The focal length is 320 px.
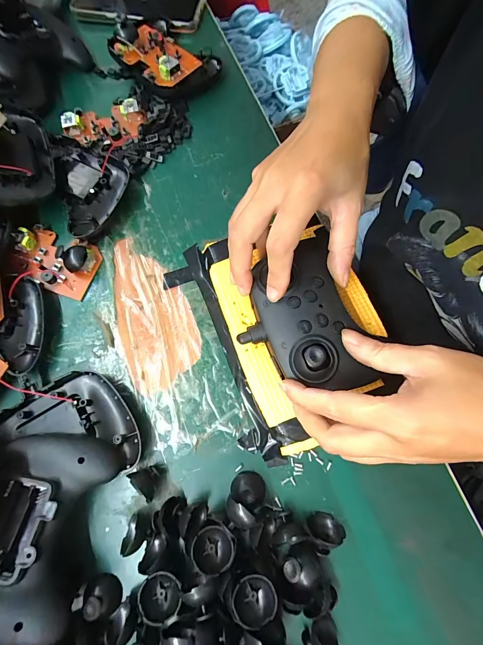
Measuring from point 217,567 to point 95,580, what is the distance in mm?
96

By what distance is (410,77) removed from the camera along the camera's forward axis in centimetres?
28.0

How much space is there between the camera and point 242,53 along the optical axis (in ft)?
2.637

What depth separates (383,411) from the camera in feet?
0.566

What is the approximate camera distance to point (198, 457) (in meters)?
0.253

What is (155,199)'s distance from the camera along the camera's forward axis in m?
0.329

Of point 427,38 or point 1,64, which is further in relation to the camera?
point 1,64

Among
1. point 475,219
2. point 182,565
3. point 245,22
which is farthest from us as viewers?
point 245,22

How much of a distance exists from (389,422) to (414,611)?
166 mm

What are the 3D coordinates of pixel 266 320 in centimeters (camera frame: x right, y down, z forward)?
(1.9, -0.2, 23.7)

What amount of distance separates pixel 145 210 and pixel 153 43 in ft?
0.652

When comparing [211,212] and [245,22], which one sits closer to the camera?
[211,212]

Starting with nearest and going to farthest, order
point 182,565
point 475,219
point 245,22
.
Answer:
point 475,219 < point 182,565 < point 245,22

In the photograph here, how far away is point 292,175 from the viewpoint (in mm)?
198

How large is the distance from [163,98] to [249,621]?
47.3cm

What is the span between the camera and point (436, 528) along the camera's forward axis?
9.11 inches

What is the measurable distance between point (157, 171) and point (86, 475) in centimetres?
29.5

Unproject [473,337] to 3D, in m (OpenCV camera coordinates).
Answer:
(0.178, 0.011, 0.242)

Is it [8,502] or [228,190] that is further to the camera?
[228,190]

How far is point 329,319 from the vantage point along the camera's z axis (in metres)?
0.229

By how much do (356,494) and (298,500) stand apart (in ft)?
0.147

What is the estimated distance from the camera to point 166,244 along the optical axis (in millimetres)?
313

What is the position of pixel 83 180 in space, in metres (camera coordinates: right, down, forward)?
(-0.163, -0.147, 0.327)
